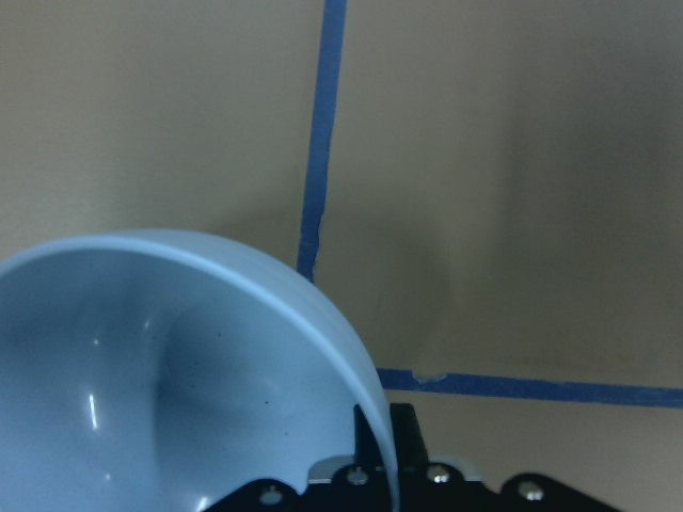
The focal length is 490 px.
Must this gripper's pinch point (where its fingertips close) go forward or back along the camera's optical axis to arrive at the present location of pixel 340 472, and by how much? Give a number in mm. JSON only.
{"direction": "back", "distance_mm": 45}

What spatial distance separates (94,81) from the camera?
21.9 centimetres

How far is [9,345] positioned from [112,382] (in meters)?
0.039

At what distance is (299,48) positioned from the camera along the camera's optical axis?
0.740 feet

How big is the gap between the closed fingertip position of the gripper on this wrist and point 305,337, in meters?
0.043

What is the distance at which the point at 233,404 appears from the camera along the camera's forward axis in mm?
186

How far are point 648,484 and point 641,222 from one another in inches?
5.31

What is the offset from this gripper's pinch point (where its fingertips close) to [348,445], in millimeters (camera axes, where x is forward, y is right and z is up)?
(11, -11, -7)

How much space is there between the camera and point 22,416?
15.2 cm

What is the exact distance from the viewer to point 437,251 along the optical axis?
23.6 cm

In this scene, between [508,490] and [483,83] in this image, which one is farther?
[483,83]

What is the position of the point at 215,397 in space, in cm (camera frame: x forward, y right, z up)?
(18.6, -4.9, -5.2)

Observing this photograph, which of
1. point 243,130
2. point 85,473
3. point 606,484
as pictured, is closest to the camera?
point 85,473

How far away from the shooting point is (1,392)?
0.145 metres

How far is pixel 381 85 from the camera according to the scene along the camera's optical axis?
22.9 cm

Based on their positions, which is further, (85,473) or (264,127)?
(264,127)

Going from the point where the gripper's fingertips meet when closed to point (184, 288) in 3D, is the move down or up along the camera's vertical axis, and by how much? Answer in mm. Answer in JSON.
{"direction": "up", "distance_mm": 47}

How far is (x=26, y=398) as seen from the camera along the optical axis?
0.152 m

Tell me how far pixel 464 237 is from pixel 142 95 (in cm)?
16.1

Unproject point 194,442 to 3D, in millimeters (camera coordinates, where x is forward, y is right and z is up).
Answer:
(182, -55, -68)

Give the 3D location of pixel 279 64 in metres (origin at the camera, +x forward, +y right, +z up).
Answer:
(0.225, -0.030, 0.088)

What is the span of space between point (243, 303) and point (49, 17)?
0.158m

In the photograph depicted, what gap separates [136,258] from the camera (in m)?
0.158

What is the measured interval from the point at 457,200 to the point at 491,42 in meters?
0.076

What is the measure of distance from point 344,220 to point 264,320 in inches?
2.79

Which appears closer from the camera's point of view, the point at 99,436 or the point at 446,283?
the point at 99,436

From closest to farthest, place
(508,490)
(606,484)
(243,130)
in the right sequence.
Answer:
1. (508,490)
2. (243,130)
3. (606,484)
